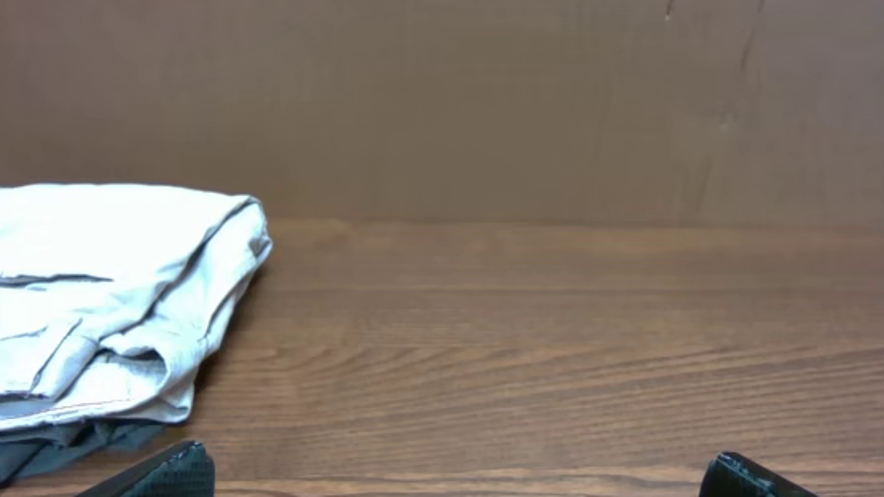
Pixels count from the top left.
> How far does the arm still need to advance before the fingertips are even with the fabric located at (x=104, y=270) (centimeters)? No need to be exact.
25
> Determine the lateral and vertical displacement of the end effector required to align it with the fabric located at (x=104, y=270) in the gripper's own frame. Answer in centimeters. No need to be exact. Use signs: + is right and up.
(-25, -7)
